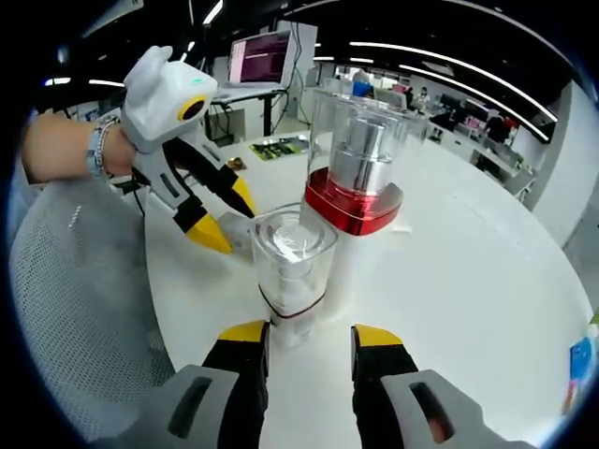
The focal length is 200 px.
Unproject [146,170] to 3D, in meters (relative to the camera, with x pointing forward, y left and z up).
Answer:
(0.115, 0.137, 0.053)

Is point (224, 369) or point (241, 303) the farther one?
point (241, 303)

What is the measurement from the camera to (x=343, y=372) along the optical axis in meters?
0.132

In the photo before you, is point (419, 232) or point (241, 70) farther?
point (241, 70)

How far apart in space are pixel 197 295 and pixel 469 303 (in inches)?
12.38

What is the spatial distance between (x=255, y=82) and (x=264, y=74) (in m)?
0.053

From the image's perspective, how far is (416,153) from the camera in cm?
56.7

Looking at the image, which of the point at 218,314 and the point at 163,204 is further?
the point at 218,314

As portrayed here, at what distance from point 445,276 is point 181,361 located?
1.008ft

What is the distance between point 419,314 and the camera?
0.173m

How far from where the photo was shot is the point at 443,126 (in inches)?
69.94

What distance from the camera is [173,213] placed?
0.139 metres

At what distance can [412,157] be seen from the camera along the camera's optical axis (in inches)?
20.64

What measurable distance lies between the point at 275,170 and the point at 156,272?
0.268 meters

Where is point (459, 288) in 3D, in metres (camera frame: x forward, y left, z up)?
(0.199, -0.191, -0.070)

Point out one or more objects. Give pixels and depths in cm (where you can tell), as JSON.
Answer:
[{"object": "tall bottle", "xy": [353, 178], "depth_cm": 7.2}, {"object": "chair", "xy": [84, 309]}, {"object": "small bottle", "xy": [292, 263]}]

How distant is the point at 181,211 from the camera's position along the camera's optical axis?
143 millimetres

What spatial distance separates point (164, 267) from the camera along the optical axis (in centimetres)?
18.1
